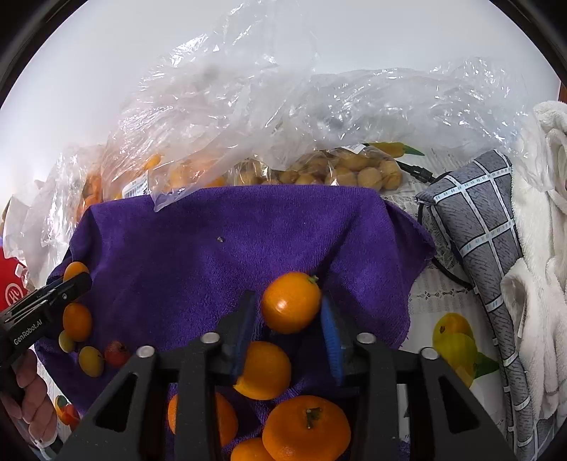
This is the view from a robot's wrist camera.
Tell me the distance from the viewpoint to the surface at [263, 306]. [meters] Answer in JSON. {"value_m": 0.110}
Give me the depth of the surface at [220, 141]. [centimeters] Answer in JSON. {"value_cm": 15.9}
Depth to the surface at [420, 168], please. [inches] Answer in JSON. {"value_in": 7.0}
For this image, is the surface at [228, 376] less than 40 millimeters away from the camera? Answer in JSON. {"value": false}
